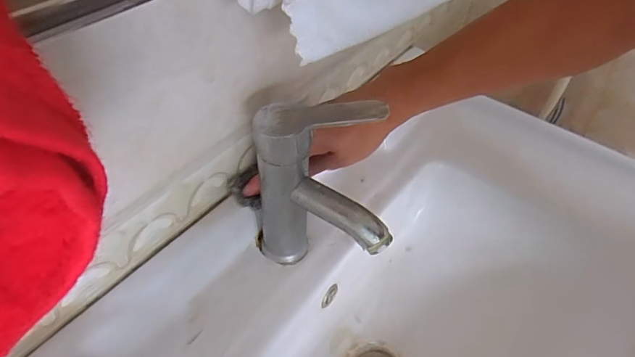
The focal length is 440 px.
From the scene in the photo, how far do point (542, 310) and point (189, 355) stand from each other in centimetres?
41.9

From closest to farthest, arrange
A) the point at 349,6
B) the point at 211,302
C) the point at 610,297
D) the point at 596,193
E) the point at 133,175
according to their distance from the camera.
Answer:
1. the point at 349,6
2. the point at 133,175
3. the point at 211,302
4. the point at 610,297
5. the point at 596,193

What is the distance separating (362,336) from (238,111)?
1.087ft

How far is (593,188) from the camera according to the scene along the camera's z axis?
1.903 ft

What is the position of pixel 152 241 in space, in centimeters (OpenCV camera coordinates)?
(-15.1, 5.8, 39.8)

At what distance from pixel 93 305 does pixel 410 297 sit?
385 millimetres

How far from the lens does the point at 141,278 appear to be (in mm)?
394

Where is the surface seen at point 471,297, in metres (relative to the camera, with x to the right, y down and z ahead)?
(0.201, 0.156, 0.570)

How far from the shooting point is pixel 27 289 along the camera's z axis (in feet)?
0.357

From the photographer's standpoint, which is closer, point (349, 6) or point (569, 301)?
point (349, 6)

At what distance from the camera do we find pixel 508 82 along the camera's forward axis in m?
0.414

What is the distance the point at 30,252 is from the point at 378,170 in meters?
0.499

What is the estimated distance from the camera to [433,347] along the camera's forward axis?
1.789 feet

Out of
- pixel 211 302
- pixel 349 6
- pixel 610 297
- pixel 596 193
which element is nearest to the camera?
pixel 349 6

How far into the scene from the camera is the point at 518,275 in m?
0.566

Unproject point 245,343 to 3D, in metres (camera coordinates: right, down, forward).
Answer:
(-0.068, 0.155, 0.409)

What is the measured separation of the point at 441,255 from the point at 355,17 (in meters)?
0.419

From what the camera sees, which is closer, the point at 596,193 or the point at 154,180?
the point at 154,180

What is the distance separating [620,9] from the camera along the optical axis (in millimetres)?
355

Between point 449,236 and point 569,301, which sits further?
point 449,236

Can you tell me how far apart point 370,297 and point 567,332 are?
0.235m

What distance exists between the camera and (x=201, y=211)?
0.436 metres

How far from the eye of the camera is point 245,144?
442mm
